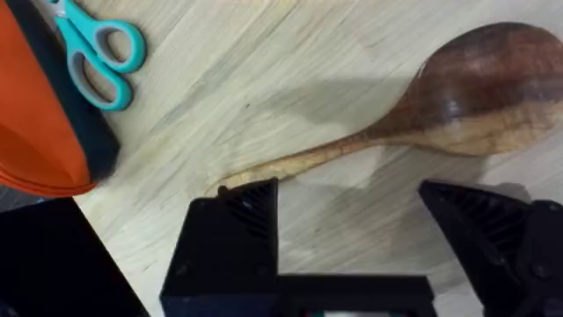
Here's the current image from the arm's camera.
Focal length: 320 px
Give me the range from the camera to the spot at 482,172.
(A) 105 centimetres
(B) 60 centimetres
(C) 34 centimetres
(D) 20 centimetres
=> D
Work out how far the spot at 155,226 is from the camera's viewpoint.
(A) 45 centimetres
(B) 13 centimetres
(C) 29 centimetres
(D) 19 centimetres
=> C
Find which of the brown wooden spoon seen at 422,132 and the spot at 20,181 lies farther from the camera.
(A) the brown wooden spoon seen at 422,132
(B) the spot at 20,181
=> B
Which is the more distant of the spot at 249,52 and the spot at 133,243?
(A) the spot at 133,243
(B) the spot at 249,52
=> A
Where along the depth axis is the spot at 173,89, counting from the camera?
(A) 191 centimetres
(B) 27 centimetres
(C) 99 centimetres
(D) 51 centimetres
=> B
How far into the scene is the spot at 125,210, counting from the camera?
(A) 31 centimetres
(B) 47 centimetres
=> A
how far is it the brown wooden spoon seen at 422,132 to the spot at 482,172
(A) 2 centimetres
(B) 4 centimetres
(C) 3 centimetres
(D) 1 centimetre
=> B
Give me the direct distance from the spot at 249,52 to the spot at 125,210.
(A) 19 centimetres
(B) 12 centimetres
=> A
